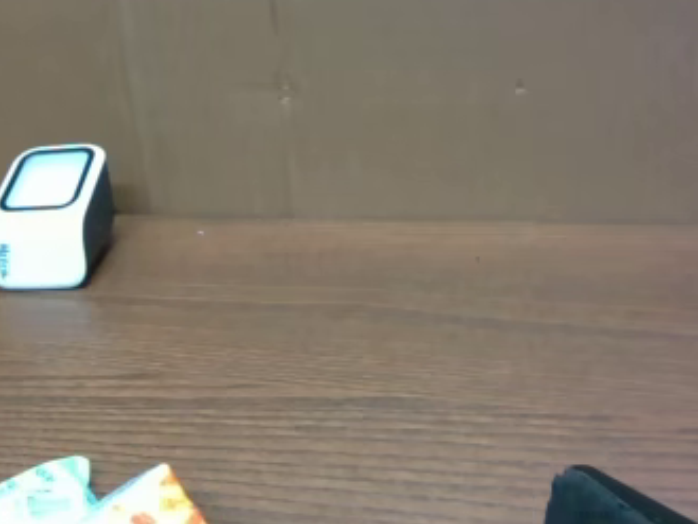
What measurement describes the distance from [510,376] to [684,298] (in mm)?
154

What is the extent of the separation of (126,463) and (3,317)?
0.706 ft

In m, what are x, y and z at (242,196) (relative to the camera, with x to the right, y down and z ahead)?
(-0.104, -0.064, 0.661)

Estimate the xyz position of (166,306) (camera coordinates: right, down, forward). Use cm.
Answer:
(-14.0, 3.4, 51.4)

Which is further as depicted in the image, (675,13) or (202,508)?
(675,13)

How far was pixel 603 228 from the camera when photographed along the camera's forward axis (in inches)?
23.98

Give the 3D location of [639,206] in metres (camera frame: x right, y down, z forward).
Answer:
(0.229, -0.045, 0.605)

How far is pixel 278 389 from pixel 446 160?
28.2 cm

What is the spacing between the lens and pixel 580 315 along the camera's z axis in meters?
0.489

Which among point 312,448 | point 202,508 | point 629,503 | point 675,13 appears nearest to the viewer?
point 629,503

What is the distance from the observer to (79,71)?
629 mm

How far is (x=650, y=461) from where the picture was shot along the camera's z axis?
1.206ft

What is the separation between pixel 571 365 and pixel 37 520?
0.310 m

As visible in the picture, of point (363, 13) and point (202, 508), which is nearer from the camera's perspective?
point (202, 508)

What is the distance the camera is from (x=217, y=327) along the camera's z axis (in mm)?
484

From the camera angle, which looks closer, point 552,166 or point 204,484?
point 204,484

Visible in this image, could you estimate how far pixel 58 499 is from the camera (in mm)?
307

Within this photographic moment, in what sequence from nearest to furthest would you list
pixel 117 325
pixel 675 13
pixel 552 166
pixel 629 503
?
1. pixel 629 503
2. pixel 117 325
3. pixel 675 13
4. pixel 552 166

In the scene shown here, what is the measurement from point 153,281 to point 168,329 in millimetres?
82

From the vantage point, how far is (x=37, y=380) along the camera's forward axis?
428 mm

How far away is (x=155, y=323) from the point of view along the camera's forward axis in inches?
19.35

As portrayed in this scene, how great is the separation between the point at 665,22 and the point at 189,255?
40.3cm

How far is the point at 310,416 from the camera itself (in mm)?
398
